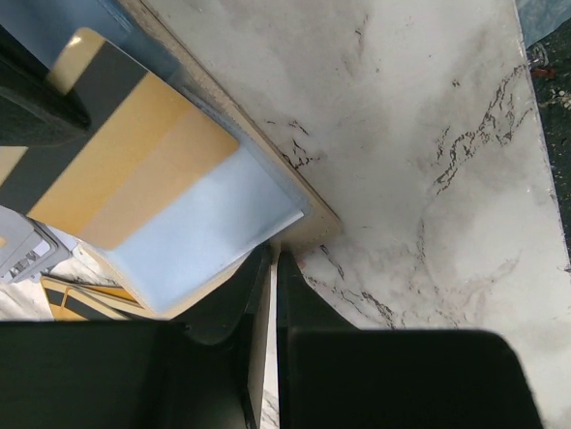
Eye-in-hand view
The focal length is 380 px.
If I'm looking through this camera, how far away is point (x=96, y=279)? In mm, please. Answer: Around 189 mm.
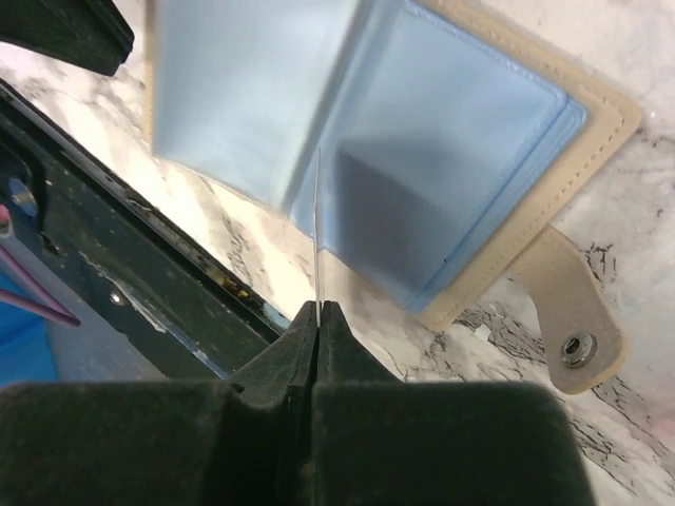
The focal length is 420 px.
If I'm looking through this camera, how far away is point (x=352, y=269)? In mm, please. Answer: Around 174 mm.
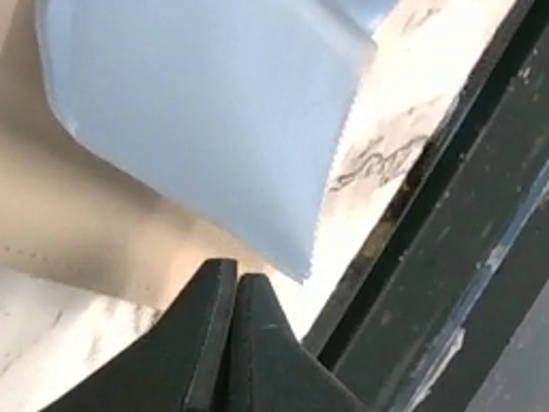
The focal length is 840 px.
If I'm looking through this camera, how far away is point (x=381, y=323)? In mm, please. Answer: Around 298 mm.
